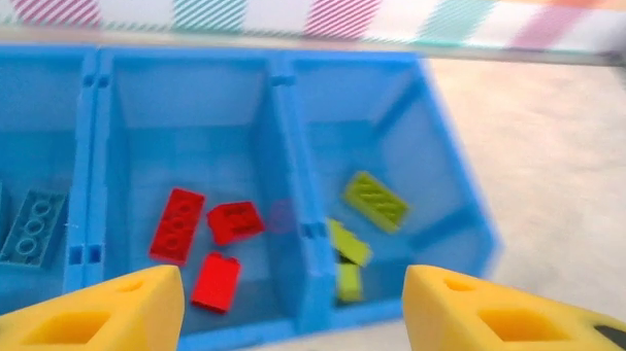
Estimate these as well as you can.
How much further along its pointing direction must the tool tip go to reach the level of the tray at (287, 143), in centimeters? 22.3
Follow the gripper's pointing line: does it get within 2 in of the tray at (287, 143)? no
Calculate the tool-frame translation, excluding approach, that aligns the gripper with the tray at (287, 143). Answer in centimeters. left 0.3; down 7.8
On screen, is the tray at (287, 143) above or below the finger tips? above
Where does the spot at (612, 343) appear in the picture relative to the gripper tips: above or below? below
